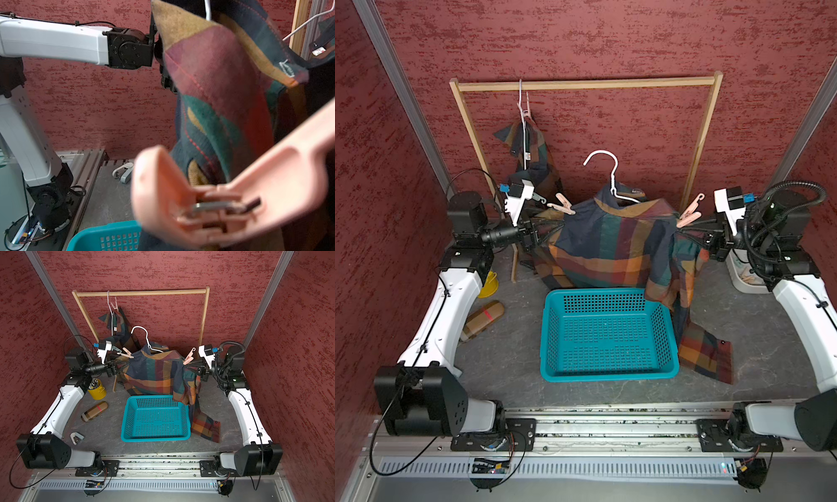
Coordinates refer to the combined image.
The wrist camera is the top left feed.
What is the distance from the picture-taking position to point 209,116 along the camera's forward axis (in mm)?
95

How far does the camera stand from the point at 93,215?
0.681 meters

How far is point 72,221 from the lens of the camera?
2.169ft

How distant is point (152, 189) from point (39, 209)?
63.2cm

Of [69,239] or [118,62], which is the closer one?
[118,62]

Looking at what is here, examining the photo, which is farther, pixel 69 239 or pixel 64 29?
pixel 69 239

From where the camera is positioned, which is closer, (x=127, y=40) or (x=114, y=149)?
(x=127, y=40)

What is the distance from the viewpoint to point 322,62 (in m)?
0.352

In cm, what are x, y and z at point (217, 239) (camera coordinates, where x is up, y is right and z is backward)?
(-3.4, 1.6, -7.5)

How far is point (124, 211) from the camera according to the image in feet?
2.236

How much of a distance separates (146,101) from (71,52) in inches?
16.36

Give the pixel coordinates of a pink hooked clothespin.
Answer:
(280, 172)

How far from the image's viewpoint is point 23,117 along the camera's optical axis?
51.8 centimetres

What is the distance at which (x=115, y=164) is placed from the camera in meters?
0.887

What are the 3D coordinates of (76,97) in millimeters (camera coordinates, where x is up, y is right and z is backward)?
(87, -286, -848)

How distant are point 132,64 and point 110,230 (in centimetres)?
30.7

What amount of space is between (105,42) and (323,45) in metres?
0.395

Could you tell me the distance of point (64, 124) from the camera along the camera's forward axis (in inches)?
35.27
